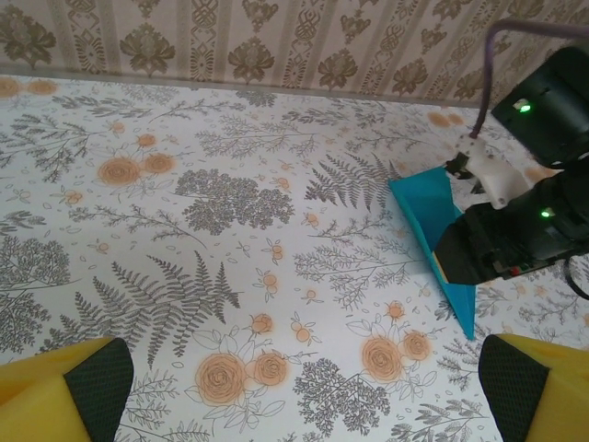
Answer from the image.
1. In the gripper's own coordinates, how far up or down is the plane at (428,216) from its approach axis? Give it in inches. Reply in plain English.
For the arm to point straight at the plane at (428,216), its up/down shift in the tool frame is 4.4 in down.
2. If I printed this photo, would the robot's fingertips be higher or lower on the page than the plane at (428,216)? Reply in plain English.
In the photo, the robot's fingertips appear lower than the plane at (428,216).
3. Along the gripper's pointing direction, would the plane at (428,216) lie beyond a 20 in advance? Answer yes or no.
no
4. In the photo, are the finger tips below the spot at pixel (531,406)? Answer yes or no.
No.
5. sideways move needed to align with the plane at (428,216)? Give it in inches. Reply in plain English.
For the plane at (428,216): 6.1 in to the right.
